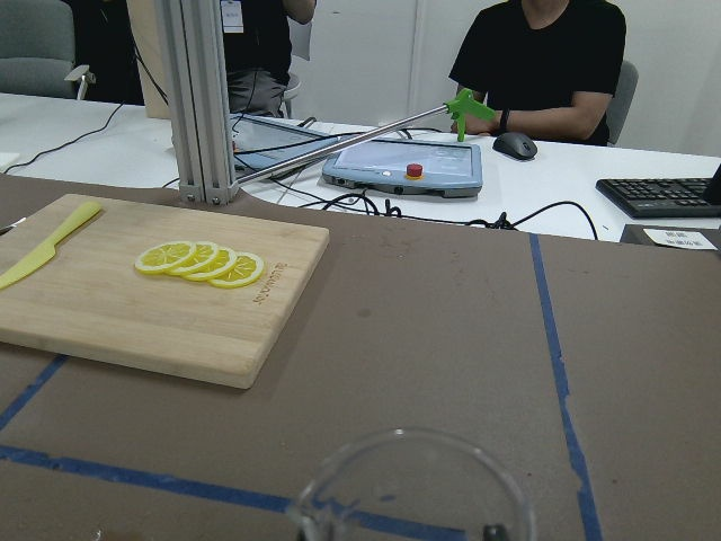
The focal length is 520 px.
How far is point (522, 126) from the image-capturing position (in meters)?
1.460

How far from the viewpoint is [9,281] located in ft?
1.538

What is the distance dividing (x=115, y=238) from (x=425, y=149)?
27.30 inches

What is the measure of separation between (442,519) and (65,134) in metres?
1.194

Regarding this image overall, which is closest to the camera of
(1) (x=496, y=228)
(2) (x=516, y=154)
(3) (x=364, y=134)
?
(1) (x=496, y=228)

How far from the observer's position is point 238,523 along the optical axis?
30.7cm

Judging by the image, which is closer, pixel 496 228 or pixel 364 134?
pixel 496 228

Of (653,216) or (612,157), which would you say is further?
(612,157)

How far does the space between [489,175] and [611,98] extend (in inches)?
24.27

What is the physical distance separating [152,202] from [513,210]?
1.941ft

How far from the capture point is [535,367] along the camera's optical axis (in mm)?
429

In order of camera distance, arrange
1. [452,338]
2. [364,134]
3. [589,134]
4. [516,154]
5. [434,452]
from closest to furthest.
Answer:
[434,452] < [452,338] < [364,134] < [516,154] < [589,134]

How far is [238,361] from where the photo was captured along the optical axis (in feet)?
1.302

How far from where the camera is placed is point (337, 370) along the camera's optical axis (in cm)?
41.8

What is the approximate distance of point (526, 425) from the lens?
37.7 centimetres

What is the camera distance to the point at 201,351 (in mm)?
405

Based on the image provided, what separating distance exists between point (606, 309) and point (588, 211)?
0.476m

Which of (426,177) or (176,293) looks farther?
(426,177)

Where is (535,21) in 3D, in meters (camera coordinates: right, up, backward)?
(0.487, 0.692, -1.458)

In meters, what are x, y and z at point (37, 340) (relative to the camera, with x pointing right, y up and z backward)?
(-0.260, -0.058, -0.417)

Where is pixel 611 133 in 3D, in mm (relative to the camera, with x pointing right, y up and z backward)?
(768, 417, -1604)

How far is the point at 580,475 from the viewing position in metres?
0.344

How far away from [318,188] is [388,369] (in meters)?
0.590
